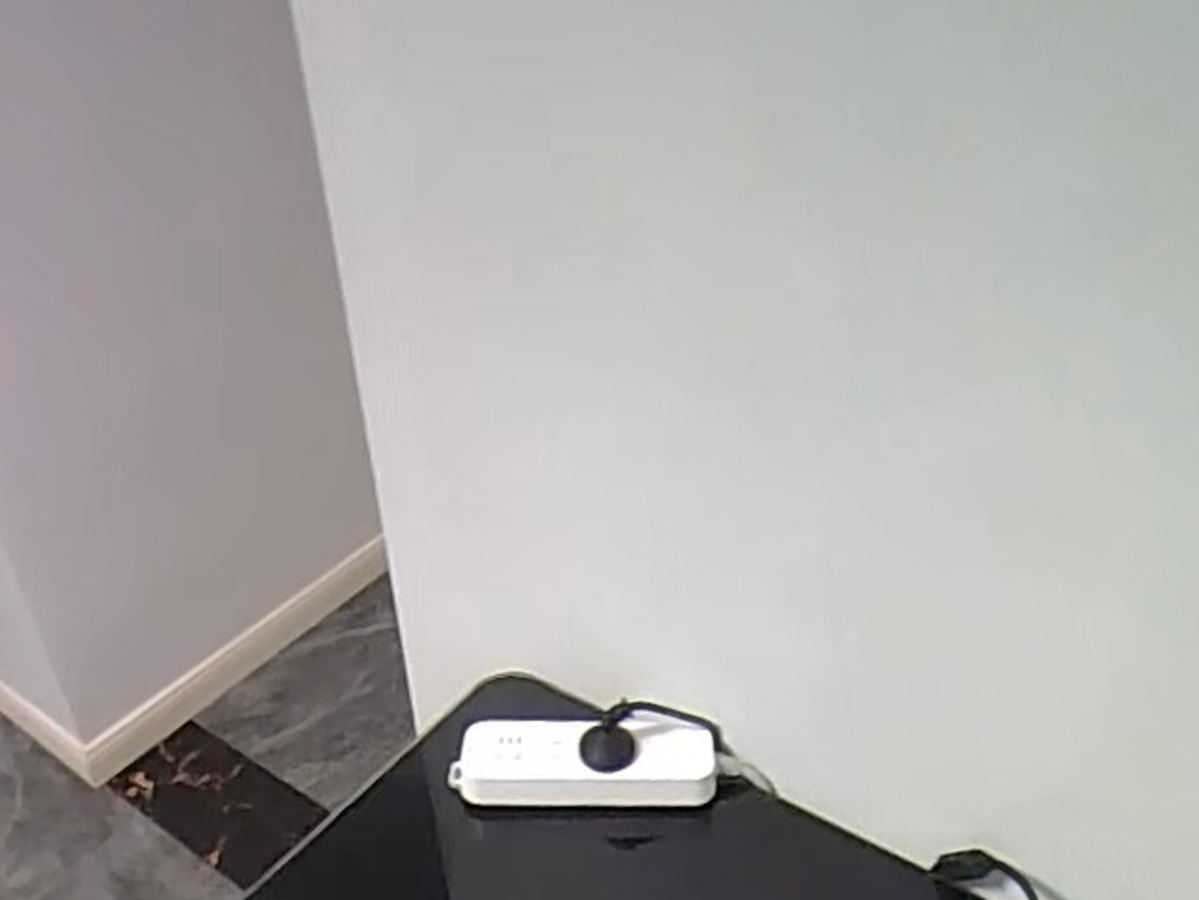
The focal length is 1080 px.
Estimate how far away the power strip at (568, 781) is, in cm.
71.8
